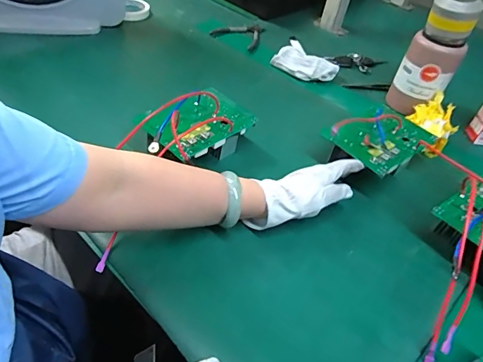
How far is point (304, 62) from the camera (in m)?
0.805
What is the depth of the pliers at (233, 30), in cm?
92.5
